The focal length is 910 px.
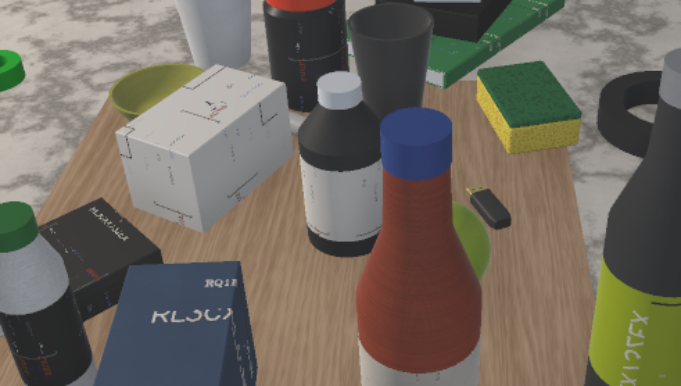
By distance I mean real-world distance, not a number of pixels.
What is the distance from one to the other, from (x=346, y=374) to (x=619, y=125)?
1.102 ft

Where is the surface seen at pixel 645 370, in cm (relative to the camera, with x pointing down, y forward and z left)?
(9.5, 48.1, -16.4)

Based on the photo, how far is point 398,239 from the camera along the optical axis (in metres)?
0.394

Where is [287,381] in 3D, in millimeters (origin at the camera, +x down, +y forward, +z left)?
(118, 574, 33)

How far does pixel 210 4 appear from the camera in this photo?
86.2 centimetres

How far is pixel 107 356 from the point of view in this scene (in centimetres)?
47.5

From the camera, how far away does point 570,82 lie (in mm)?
857

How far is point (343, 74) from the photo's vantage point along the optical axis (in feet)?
2.054

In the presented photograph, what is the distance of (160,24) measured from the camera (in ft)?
3.323

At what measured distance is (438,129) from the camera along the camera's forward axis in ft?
1.220

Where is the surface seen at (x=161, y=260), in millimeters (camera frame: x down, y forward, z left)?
(48, 652, 127)

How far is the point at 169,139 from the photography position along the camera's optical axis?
2.226ft

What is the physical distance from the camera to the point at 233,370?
1.621 ft
